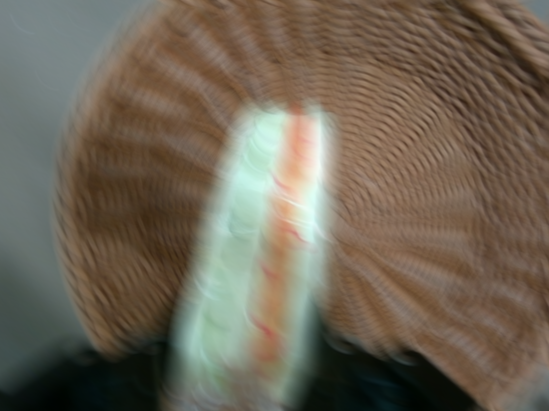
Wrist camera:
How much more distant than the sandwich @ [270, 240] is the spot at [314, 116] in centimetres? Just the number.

3.7

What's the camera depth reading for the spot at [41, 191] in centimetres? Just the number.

23.2

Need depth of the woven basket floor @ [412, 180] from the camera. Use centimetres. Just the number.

21.4

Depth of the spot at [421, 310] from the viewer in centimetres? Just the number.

22.7

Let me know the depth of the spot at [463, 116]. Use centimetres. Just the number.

20.6

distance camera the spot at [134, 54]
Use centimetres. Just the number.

16.5

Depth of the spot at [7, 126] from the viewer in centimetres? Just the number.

22.6

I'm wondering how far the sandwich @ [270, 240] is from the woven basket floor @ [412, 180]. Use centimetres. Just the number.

11.7

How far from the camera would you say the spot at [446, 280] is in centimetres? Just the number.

22.4

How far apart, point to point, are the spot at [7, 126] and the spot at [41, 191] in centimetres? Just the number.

4.8

